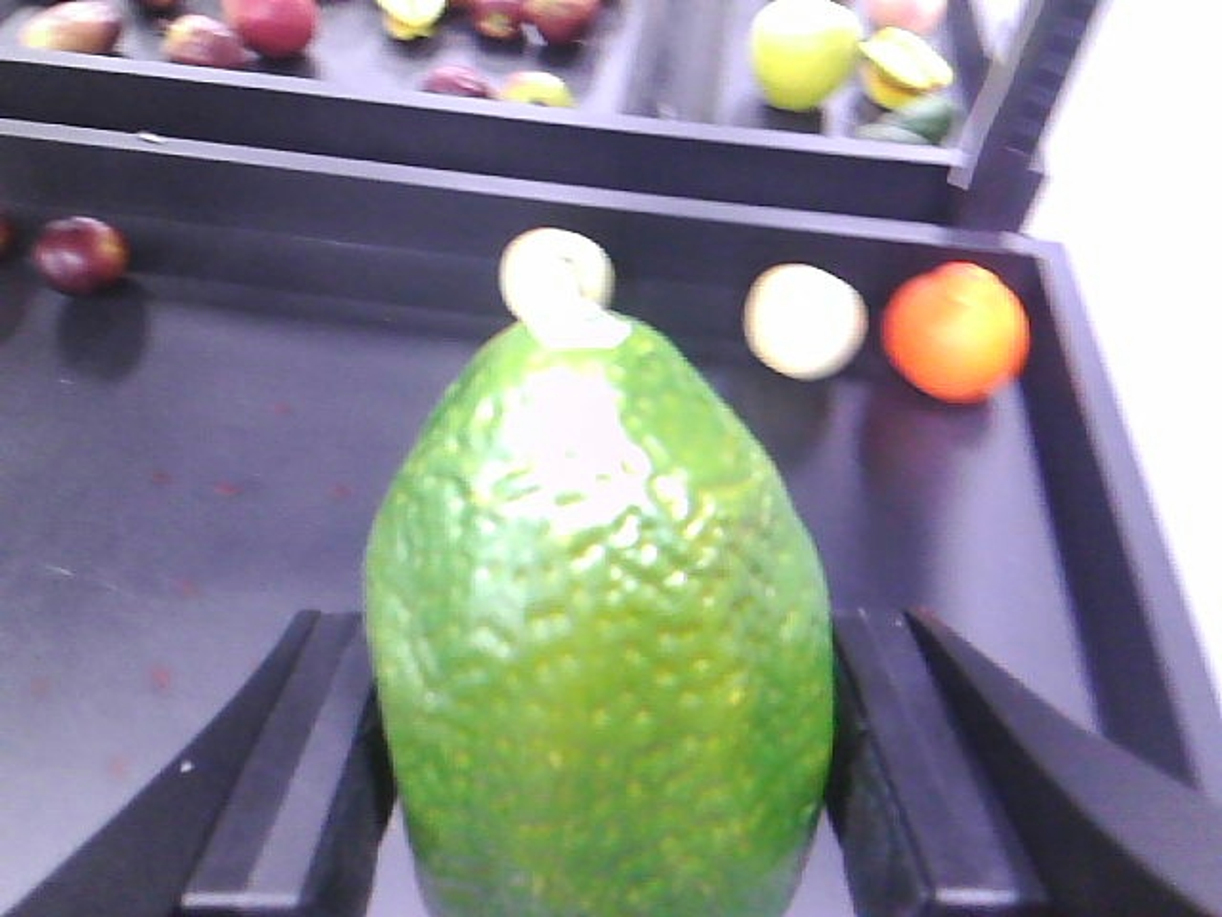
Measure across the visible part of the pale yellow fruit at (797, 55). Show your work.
True span ~ 10.8 cm
Endpoints: (751, 55), (858, 55)
Span in the image = 858 - 751 = 107 px
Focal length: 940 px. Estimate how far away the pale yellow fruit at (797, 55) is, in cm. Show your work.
Depth = focal length * true span / span in the image = 940 * 10.8 / 107 = 94.9 cm
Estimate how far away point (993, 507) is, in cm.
65.6
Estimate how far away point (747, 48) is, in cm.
111.9
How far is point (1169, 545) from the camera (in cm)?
56.1
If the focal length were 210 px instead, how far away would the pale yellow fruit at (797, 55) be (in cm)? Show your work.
Depth = focal length * true span / span in the image = 210 * 10.8 / 107 = 21.2 cm
